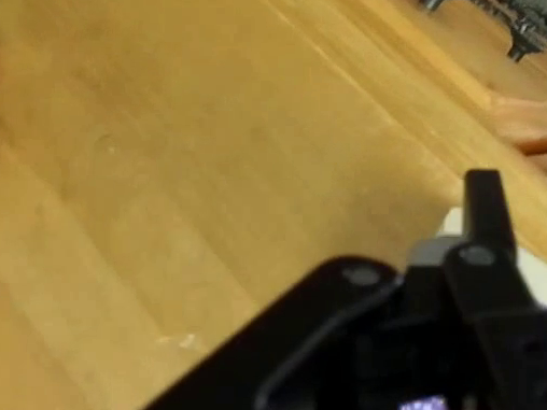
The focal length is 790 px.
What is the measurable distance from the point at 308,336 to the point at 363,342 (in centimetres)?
1.1

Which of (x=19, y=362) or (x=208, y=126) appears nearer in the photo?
(x=208, y=126)

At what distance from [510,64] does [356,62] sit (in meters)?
0.151

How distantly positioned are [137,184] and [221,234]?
44mm

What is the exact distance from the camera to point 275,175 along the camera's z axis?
0.284 metres

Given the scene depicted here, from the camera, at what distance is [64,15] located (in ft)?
1.111

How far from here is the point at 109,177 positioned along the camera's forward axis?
0.330 metres

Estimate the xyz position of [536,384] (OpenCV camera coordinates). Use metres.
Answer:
(0.030, 0.020, 0.088)

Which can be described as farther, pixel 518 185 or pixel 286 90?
pixel 286 90

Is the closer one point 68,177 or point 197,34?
point 197,34

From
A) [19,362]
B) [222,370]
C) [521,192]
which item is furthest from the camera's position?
[19,362]

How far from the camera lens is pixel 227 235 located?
29.8 centimetres

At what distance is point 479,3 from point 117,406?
44.4cm

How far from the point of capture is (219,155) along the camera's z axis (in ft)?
0.977

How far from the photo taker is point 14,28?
0.356 meters

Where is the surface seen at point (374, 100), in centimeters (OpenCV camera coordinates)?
(3.3, -3.5, 25.9)

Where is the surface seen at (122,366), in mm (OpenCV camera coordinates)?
(-57, 63, 332)

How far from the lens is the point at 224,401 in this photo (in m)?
0.097

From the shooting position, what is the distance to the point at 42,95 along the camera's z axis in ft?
1.144

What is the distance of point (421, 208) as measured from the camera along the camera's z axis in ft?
0.826

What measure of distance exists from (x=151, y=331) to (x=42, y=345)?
0.199 feet

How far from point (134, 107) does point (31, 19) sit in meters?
0.068

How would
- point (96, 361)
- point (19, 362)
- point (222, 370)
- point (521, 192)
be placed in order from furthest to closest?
1. point (19, 362)
2. point (96, 361)
3. point (521, 192)
4. point (222, 370)
